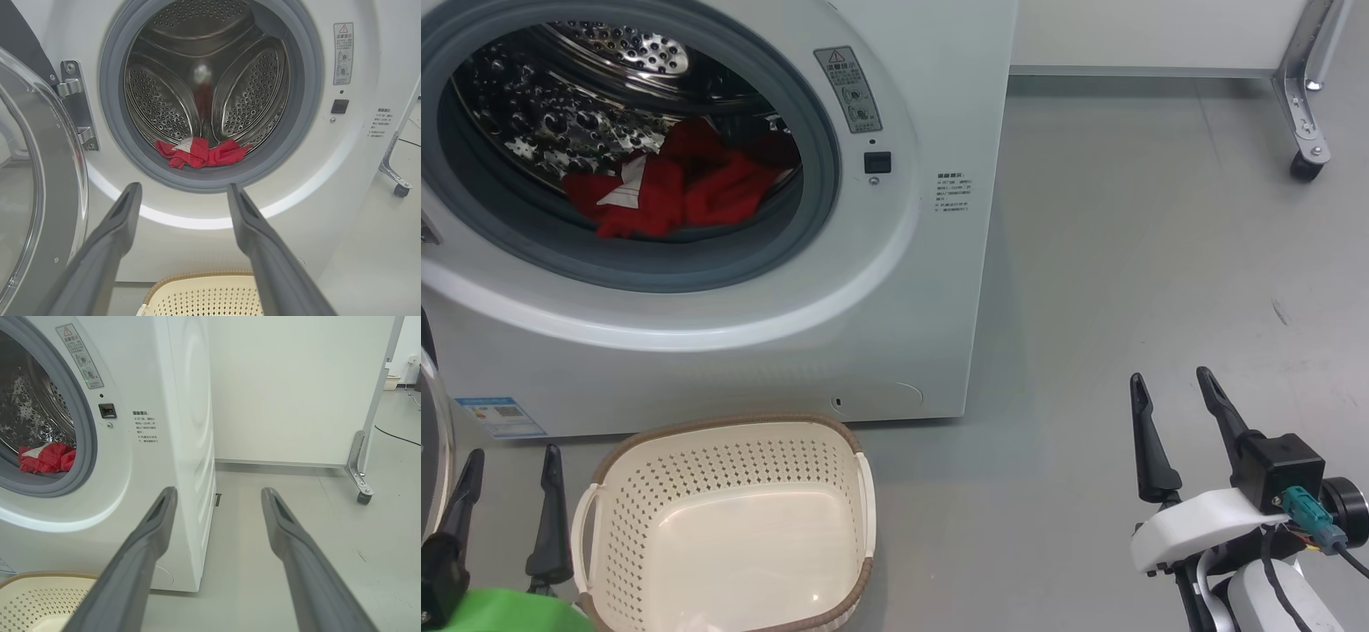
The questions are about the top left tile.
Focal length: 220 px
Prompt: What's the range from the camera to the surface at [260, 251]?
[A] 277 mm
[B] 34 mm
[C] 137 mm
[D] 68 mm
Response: [D] 68 mm

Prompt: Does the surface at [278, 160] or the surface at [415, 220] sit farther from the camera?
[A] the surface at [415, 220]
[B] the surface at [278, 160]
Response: [A] the surface at [415, 220]

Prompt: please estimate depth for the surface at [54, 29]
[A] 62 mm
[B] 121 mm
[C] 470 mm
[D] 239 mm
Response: [D] 239 mm

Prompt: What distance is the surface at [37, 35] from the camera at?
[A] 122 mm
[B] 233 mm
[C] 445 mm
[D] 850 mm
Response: [B] 233 mm

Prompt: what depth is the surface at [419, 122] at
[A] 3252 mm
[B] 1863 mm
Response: [B] 1863 mm

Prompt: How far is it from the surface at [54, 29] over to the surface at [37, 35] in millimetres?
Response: 22 mm

